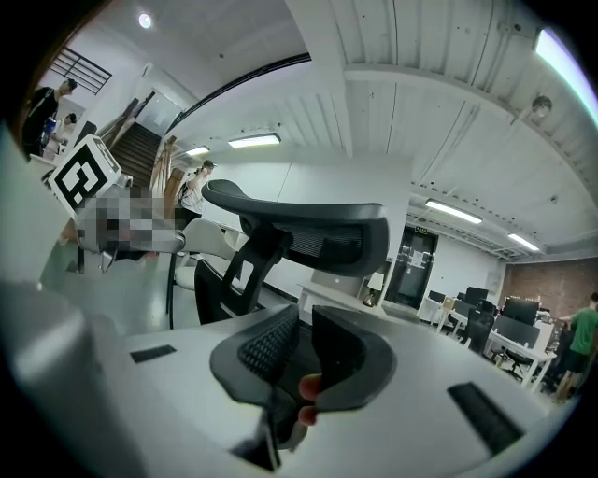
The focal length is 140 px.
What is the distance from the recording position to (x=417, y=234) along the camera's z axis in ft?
12.438

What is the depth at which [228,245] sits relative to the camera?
1.116 metres

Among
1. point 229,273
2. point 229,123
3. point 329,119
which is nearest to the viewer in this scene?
point 229,273

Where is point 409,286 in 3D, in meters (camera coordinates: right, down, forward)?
(3.353, 1.507, 3.686)

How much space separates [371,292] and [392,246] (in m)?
0.668

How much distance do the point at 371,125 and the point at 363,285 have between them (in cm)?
208.9

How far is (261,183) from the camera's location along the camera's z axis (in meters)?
2.524

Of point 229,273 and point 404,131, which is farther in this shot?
point 404,131

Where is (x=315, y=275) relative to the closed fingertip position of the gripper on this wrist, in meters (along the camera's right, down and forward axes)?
(0.178, 0.460, 1.767)

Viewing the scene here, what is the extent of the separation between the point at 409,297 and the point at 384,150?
4250 millimetres

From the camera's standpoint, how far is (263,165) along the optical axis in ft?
8.523

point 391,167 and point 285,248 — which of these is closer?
point 285,248

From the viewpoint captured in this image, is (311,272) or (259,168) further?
(259,168)

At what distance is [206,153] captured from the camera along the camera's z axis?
3465mm

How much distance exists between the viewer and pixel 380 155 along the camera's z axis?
1861mm

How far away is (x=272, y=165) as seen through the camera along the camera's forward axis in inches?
98.78

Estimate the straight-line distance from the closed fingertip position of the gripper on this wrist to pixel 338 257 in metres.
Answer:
0.143

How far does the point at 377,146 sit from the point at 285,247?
2427 mm

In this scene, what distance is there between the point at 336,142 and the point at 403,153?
1077 millimetres

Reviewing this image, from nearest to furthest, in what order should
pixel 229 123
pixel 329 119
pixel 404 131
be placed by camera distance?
pixel 404 131, pixel 329 119, pixel 229 123

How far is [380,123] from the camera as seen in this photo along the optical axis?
1.392 metres

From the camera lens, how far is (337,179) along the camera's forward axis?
2036 millimetres

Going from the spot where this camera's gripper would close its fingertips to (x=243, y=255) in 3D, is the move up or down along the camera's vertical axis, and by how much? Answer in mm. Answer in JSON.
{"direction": "up", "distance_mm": 28}

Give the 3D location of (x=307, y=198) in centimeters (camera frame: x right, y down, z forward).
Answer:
(8.0, -62.2, 214.9)

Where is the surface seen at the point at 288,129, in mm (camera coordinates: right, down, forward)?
(-249, -1872, 2063)

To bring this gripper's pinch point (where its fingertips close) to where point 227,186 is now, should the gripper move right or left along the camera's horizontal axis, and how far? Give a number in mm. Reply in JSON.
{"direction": "left", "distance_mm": 138}

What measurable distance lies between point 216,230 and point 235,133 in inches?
102.73
